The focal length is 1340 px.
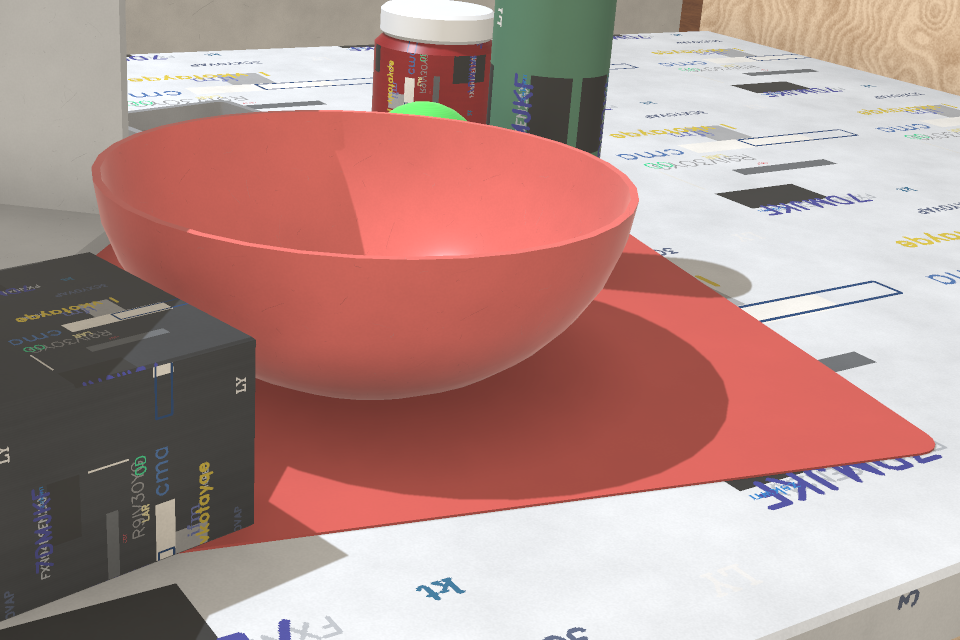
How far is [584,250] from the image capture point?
1.429ft

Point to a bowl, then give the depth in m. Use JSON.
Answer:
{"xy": [373, 211], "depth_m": 0.581}

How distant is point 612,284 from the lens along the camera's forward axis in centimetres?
61.2

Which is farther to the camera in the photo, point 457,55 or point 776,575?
point 457,55

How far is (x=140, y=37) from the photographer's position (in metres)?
1.10

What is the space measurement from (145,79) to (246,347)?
0.64 metres

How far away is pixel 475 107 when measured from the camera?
2.359ft

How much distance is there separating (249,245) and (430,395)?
0.11m

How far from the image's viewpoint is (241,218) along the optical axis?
21.96 inches

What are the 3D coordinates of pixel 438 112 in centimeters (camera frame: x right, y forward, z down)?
(-2.0, 65.3, -10.1)

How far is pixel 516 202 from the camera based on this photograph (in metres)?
0.56

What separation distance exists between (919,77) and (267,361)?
870 mm

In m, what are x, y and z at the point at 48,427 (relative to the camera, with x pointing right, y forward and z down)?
(-0.107, 0.331, 0.027)

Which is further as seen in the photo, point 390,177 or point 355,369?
point 390,177

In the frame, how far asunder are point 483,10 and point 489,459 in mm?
354

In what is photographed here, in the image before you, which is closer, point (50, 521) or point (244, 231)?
point (50, 521)

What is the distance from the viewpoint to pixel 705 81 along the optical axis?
1097 millimetres

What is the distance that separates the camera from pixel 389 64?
0.71 metres
